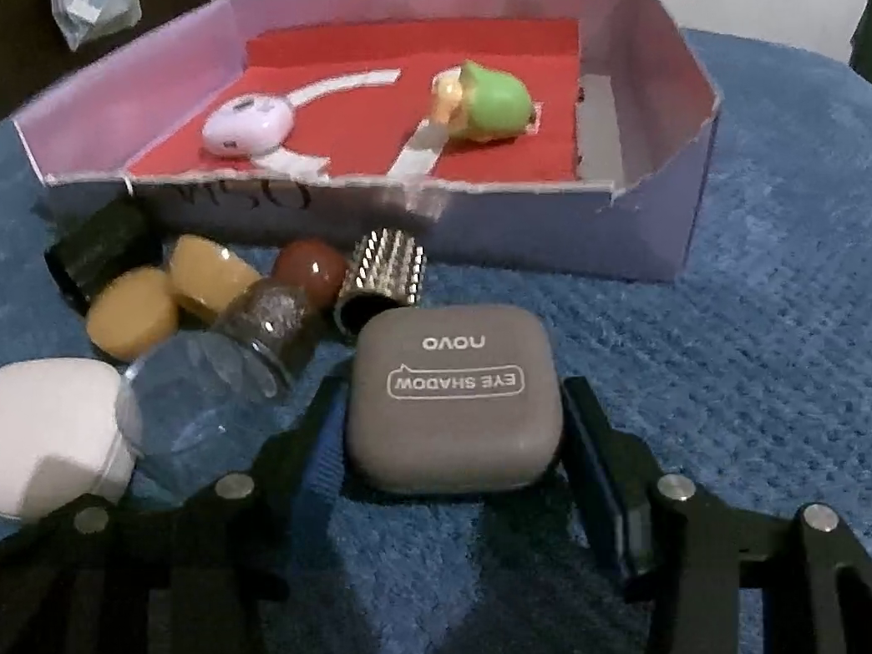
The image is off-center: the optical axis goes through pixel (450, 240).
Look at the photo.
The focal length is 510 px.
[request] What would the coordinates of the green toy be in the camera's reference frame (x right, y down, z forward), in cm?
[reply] 1.6, -7.2, 22.3
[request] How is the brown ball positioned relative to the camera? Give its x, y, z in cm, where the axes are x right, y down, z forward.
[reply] -4.5, 0.1, 15.7
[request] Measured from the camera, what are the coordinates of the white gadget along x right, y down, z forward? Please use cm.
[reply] -10.8, -7.2, 24.6
